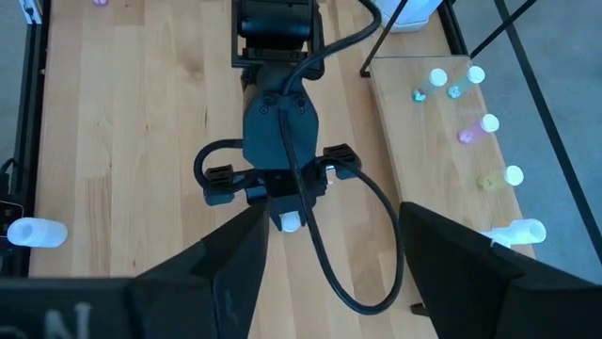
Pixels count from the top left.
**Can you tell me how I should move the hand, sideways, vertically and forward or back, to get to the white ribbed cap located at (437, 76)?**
19.4 centimeters right, 2.1 centimeters up and 37.4 centimeters forward

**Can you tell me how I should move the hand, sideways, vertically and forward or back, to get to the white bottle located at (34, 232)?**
32.1 centimeters left, 14.1 centimeters down and 20.5 centimeters forward

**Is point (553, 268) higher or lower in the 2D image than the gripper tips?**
lower

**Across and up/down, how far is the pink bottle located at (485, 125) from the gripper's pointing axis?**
26.2 centimeters right and 4.6 centimeters down

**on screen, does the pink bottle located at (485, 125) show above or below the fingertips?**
above

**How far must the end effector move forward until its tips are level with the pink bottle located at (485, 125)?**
34.1 centimeters

